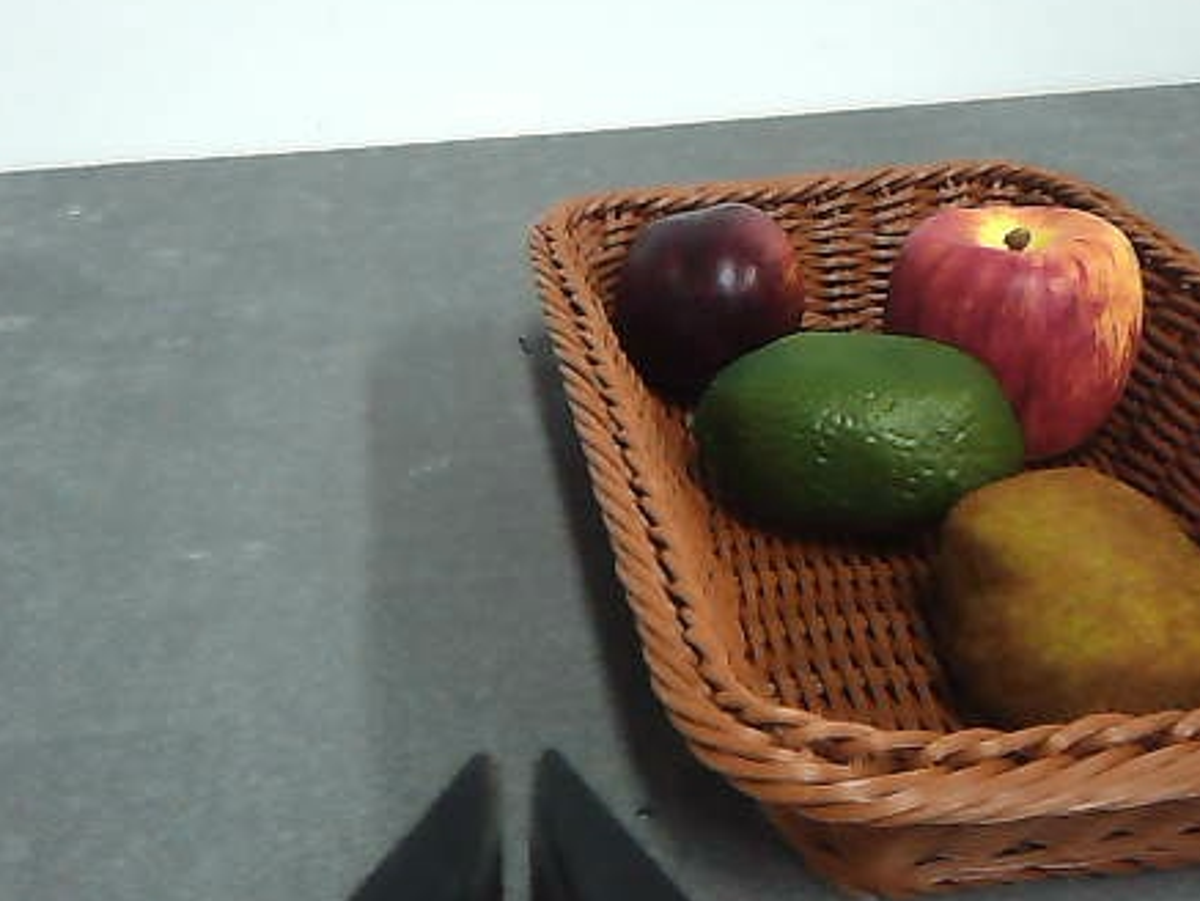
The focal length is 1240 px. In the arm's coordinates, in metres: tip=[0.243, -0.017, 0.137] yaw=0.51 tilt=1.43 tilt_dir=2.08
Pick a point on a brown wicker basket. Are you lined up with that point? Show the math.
Brown wicker basket: pixel (827, 740)
Going straight down, the gripper lands: below the image
Gap right in the image ≈ 0.048 m
Gap up in the image ≈ 0.069 m
Image right, in the arm's axes = (cos(yaw), sin(yaw)) = (cos(0.51), sin(0.51)) = (0.873, 0.488)
Image up, in the arm's axes = (-sin(yaw), cos(yaw)) = (-0.488, 0.873)
Move = gap right × image right + gap up × image up = 0.048 × (0.873, 0.488) + 0.069 × (-0.488, 0.873) = (0.008, 0.084) m
Goal = tip + move = (0.243, -0.017) + (0.008, 0.084) = (0.251, 0.067) m
Distance to move = √(0.008² + 0.084²) = 0.084 m
Lined up (within 0.02 m)? 0.084 ≥ 0.02, so no
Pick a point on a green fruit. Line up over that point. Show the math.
Green fruit: pixel (855, 424)
Going straight down, the gripper lands: below the image
Gap right in the image ≈ 0.081 m
Gap up in the image ≈ 0.187 m
Image right, in the arm's axes = (cos(yaw), sin(yaw)) = (cos(0.51), sin(0.51)) = (0.873, 0.488)
Image up, in the arm's axes = (-sin(yaw), cos(yaw)) = (-0.488, 0.873)
Move = gap right × image right + gap up × image up = 0.081 × (0.873, 0.488) + 0.187 × (-0.488, 0.873) = (-0.021, 0.203) m
Goal = tip + move = (0.243, -0.017) + (-0.021, 0.203) = (0.222, 0.186) m
Distance to move = √((-0.021)² + 0.203²) = 0.204 m
Already lined up (within 0.02 m)? 0.204 ≥ 0.02, so no
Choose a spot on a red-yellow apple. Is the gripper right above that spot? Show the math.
Red-yellow apple: pixel (1025, 306)
Going straight down, the gripper lands: below the image
Gap right in the image ≈ 0.134 m
Gap up in the image ≈ 0.224 m
Image right, in the arm's axes = (cos(yaw), sin(yaw)) = (cos(0.51), sin(0.51)) = (0.873, 0.488)
Image up, in the arm's axes = (-sin(yaw), cos(yaw)) = (-0.488, 0.873)
Move = gap right × image right + gap up × image up = 0.134 × (0.873, 0.488) + 0.224 × (-0.488, 0.873) = (0.008, 0.261) m
Goal = tip + move = (0.243, -0.017) + (0.008, 0.261) = (0.251, 0.244) m
Distance to move = √(0.008² + 0.261²) = 0.261 m
Lined up (within 0.02 m)? 0.261 ≥ 0.02, so no
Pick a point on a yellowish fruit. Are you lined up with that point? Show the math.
Yellowish fruit: pixel (1075, 597)
Going straight down, the gripper lands: below the image
Gap right in the image ≈ 0.108 m
Gap up in the image ≈ 0.118 m
Image right, in the arm's axes = (cos(yaw), sin(yaw)) = (cos(0.51), sin(0.51)) = (0.873, 0.488)
Image up, in the arm's axes = (-sin(yaw), cos(yaw)) = (-0.488, 0.873)
Move = gap right × image right + gap up × image up = 0.108 × (0.873, 0.488) + 0.118 × (-0.488, 0.873) = (0.037, 0.156) m
Goal = tip + move = (0.243, -0.017) + (0.037, 0.156) = (0.280, 0.139) m
Distance to move = √(0.037² + 0.156²) = 0.160 m
Lined up (within 0.02 m)? 0.160 ≥ 0.02, so no
